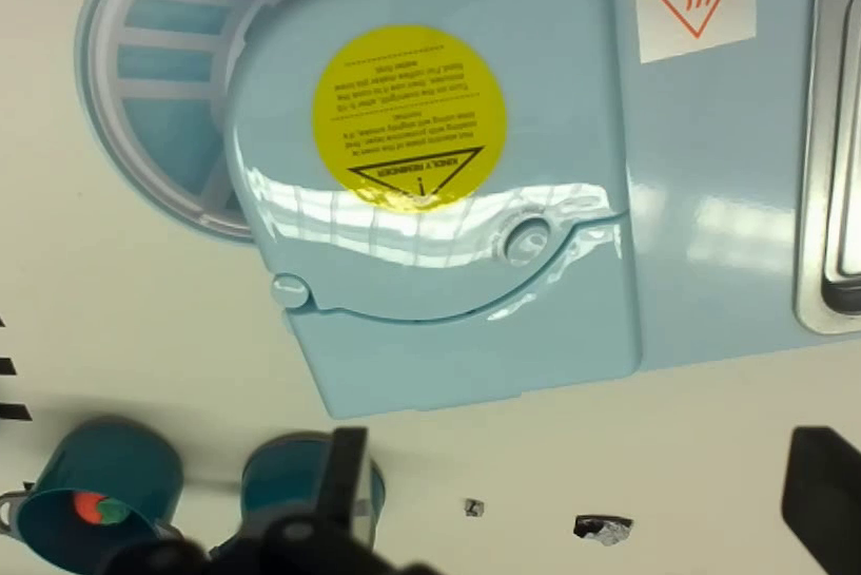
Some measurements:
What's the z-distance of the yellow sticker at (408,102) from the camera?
0.252 metres
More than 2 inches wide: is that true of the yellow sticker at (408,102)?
yes
